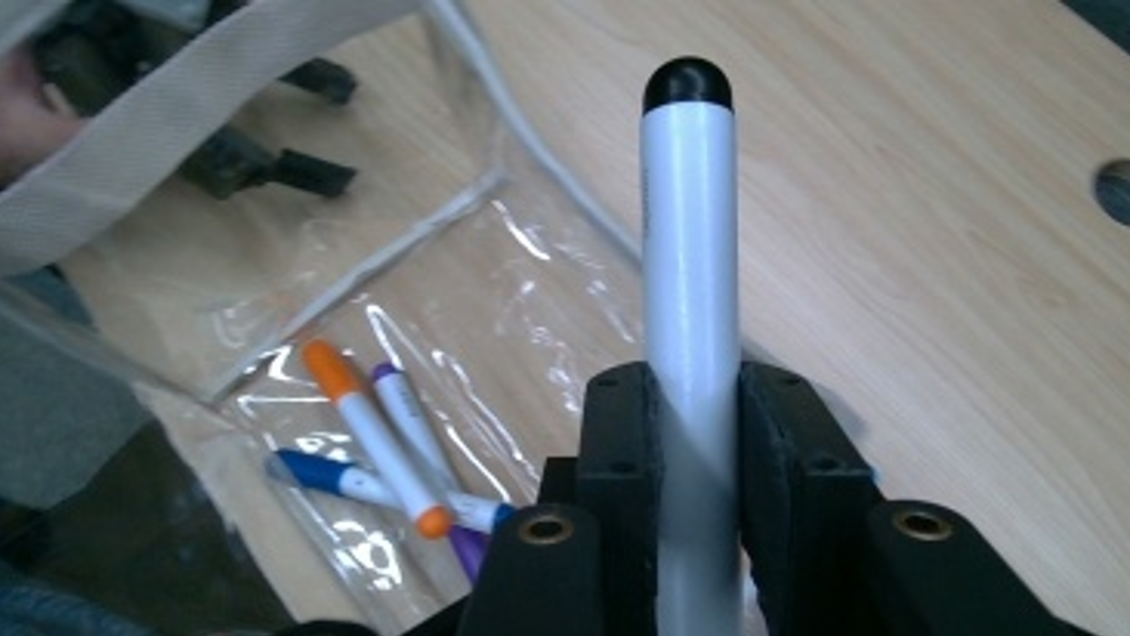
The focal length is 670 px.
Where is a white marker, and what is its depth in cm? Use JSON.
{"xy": [686, 125], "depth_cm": 10.7}
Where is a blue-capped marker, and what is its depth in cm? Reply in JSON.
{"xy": [334, 477], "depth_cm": 32.1}
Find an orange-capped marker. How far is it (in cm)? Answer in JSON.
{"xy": [415, 489], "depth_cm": 31.3}
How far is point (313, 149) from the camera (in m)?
0.402
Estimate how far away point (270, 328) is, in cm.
36.4
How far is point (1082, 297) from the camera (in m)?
0.383
